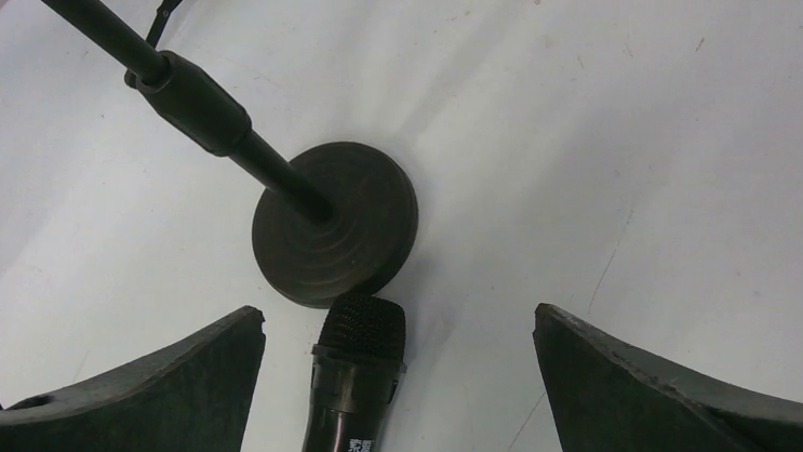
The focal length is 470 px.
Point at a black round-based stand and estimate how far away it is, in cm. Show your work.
Position in the image: (323, 260)
Endpoints: (279, 291), (392, 160)
Size in the image = √((392 - 279)² + (291 - 160)²) = 173 px
True size ≈ 10.7 cm
Depth = focal length · true size / size in the image = 470 · 10.7 / 173 = 29.1 cm
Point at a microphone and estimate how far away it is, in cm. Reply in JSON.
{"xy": [359, 350], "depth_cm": 22.7}
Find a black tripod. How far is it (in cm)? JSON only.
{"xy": [336, 211], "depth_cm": 28.5}
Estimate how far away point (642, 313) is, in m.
0.24
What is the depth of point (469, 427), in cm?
24.2
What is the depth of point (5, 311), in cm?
36.1
